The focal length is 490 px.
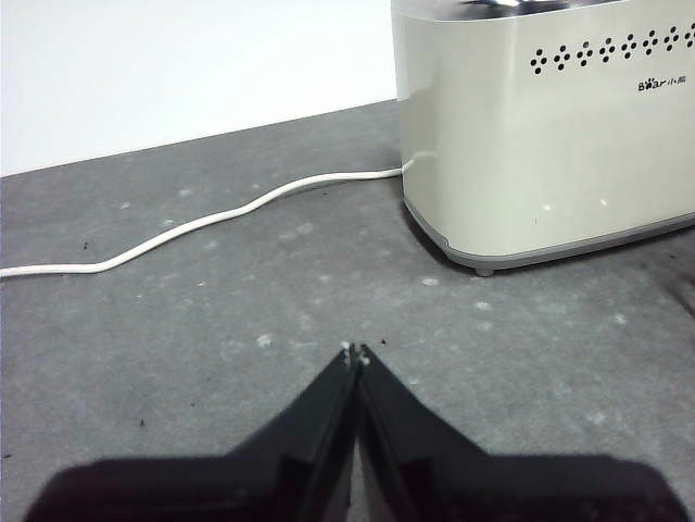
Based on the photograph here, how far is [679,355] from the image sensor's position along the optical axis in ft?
0.900

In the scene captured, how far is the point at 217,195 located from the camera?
0.536 m

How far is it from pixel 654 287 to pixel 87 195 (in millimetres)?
578

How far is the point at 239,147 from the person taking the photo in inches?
26.08

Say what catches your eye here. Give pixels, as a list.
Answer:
- white cord (196,225)

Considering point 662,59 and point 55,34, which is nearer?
point 662,59

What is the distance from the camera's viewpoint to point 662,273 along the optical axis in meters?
0.336

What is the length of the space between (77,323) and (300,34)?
20.14 inches

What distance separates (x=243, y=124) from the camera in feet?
2.425

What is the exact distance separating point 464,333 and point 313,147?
1.284 feet

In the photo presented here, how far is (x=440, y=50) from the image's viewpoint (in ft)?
0.931

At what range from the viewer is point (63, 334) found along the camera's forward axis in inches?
14.07

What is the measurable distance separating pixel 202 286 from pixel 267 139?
341 mm

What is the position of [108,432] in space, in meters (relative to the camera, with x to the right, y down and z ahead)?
(-0.138, 0.095, 0.277)

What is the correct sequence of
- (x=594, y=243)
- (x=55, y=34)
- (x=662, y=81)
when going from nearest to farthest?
(x=662, y=81), (x=594, y=243), (x=55, y=34)

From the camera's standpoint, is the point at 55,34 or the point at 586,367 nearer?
the point at 586,367

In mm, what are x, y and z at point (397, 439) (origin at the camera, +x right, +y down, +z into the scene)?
(7, 30, 83)

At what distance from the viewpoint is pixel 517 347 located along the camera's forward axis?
29.3 cm
